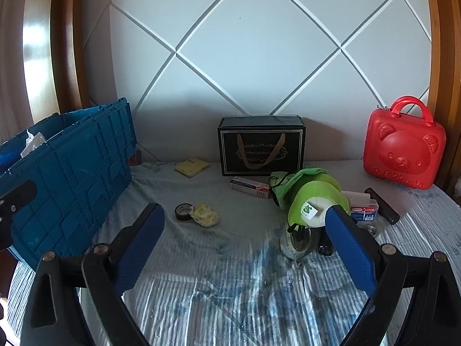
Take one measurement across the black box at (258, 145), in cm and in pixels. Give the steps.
Real span ≈ 27.6 cm
Opposite edges: (219, 145), (304, 145)
Span in pixels = 304 − 219 = 85 px
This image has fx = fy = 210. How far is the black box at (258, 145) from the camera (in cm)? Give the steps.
Distance from the camera = focal length × real span / span in pixels = 210 × 27.6 / 85 = 68.2 cm
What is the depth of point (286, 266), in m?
0.389
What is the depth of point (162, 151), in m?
0.851
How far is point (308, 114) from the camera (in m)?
0.748
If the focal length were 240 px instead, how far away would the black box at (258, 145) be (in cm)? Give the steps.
Distance from the camera = focal length × real span / span in pixels = 240 × 27.6 / 85 = 77.9 cm
